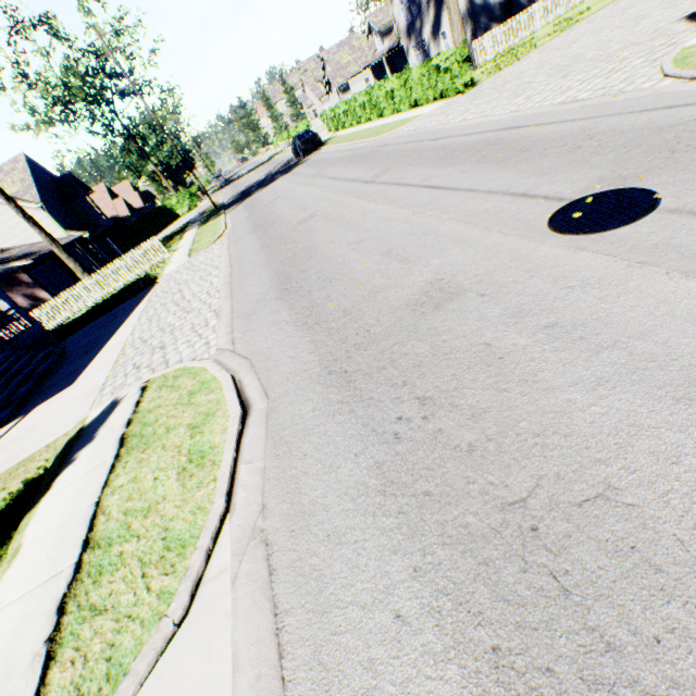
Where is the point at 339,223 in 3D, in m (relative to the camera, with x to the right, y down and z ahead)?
(-0.22, -3.30, 9.21)

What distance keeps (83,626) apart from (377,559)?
2.78 meters

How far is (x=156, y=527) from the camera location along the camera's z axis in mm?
3566

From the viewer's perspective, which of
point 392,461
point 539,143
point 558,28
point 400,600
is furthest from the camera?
point 558,28

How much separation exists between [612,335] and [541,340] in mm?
532

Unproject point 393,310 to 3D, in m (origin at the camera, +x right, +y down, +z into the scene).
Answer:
(0.63, -0.52, 4.82)

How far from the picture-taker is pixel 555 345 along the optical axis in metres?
3.12

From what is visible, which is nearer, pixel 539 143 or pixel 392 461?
pixel 392 461

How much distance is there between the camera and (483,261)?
15.4 feet

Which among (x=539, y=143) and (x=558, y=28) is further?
(x=558, y=28)

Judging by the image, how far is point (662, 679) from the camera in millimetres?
1522

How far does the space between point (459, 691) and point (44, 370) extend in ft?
45.6

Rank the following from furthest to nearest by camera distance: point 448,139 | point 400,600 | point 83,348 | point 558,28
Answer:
point 558,28 → point 83,348 → point 448,139 → point 400,600

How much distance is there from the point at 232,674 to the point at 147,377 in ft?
19.1

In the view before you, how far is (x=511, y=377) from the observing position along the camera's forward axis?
10.1ft

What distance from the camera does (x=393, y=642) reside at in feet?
6.72

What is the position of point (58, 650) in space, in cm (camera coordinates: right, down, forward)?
(-248, 259, 298)

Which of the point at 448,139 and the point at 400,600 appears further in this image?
the point at 448,139

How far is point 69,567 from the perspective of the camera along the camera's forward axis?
3.73 m

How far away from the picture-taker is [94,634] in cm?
294

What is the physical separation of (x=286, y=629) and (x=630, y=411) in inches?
110

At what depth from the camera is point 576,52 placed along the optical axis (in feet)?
38.4

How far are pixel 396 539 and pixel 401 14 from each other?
139 feet
